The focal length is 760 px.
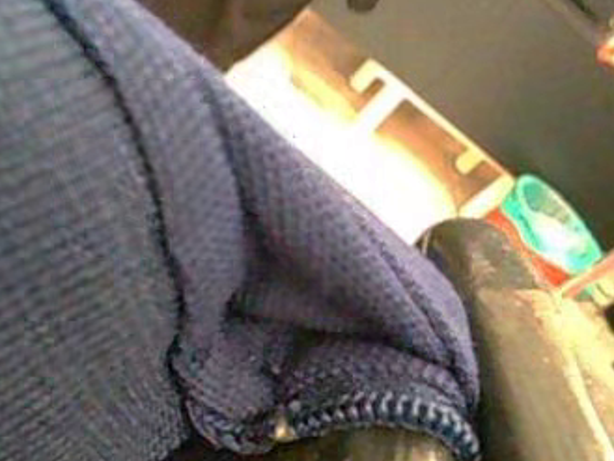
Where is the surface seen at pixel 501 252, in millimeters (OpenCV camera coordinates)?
(21, 3, 84)

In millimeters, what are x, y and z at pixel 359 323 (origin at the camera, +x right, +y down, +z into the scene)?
(4, 8, 64)

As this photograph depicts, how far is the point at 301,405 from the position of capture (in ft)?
0.195

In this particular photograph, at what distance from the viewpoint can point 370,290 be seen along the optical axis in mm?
62

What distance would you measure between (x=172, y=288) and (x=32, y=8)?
0.077 ft

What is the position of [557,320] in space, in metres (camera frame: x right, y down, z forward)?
(0.023, 0.008, 0.070)

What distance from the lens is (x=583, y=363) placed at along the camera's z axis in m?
0.065

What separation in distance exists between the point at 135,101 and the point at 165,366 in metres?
0.022

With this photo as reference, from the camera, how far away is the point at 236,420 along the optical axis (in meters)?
0.063

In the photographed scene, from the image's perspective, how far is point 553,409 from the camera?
60 mm

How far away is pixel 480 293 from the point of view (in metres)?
0.074

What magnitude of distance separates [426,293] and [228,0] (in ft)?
3.391

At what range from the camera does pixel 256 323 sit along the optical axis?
6.6 cm

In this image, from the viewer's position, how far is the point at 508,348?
66mm

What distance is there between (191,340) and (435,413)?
21 millimetres

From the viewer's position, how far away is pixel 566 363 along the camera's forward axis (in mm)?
64

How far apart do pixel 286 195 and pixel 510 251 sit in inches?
1.40
